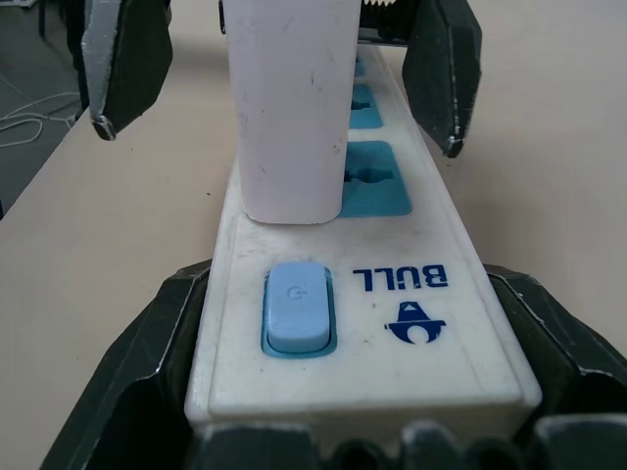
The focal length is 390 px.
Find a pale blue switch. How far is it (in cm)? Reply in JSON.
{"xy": [297, 296], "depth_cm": 7.0}
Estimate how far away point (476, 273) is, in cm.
7.7
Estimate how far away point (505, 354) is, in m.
0.06
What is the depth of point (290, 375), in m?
0.06
